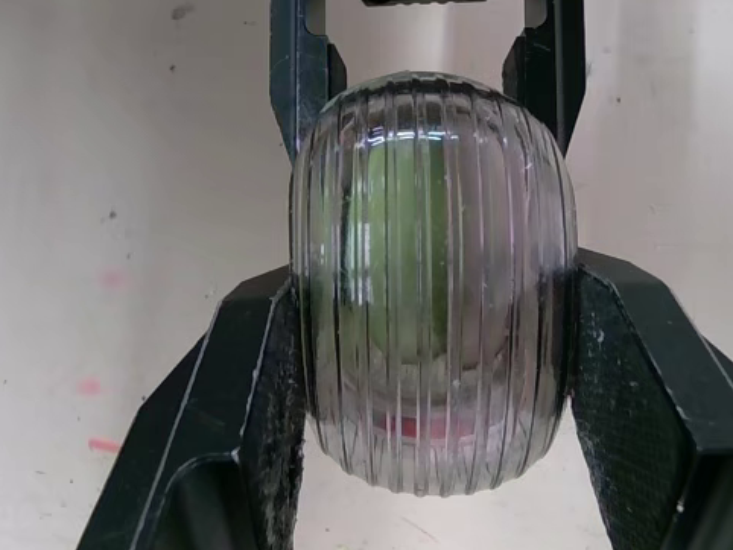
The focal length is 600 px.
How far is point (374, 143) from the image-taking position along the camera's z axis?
0.275 feet

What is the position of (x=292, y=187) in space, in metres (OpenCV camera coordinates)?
(-0.012, -0.014, 0.097)

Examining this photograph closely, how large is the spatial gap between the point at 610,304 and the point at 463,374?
2.1 centimetres

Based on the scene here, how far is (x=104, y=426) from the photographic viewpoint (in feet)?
0.638

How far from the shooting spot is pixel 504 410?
0.277 feet

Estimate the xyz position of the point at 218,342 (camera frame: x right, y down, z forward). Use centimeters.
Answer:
(-1.8, 0.8, 7.3)

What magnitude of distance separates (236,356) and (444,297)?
2.8 centimetres

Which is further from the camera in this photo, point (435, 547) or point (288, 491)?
point (435, 547)

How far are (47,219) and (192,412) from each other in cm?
16.7

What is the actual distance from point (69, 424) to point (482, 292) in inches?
6.53

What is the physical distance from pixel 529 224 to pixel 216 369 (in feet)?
0.150

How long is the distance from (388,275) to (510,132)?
0.029 m

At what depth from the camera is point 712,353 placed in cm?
6.6

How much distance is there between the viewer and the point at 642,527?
68 millimetres

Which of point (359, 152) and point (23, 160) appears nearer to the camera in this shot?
point (359, 152)

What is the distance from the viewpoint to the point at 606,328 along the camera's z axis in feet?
0.251

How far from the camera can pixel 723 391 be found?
6.3 cm

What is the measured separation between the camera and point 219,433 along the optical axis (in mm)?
62

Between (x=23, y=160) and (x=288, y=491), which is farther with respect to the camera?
(x=23, y=160)

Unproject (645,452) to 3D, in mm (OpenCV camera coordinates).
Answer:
(31, 20, 67)

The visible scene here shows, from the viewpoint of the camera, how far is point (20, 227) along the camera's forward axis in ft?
0.658
